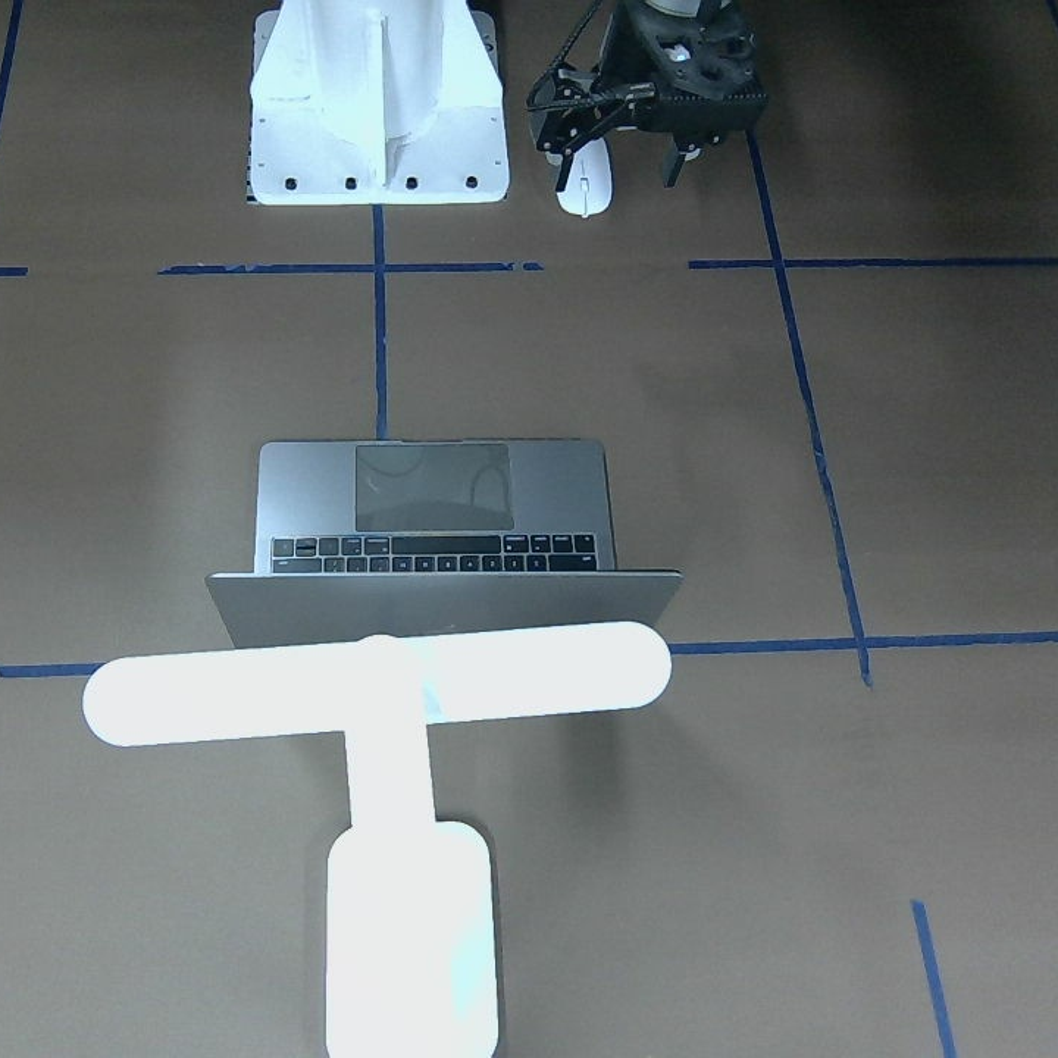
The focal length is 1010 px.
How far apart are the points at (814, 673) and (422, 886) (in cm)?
52.0
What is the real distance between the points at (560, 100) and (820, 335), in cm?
41.7
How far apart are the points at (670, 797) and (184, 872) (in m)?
0.378
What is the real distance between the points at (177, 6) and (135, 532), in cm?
63.8
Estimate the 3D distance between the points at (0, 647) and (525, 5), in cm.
88.9
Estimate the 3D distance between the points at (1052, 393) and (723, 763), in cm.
50.4
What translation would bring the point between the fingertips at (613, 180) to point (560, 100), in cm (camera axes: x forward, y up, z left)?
-9.5, 2.1, 5.1
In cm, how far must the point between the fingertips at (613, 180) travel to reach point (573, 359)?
20.1
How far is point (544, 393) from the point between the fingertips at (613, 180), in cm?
21.5
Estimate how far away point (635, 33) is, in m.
0.655
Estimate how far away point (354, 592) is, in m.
0.652
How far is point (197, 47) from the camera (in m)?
1.115
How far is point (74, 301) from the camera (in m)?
0.966
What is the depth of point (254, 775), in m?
0.792
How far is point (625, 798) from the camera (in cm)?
79.9
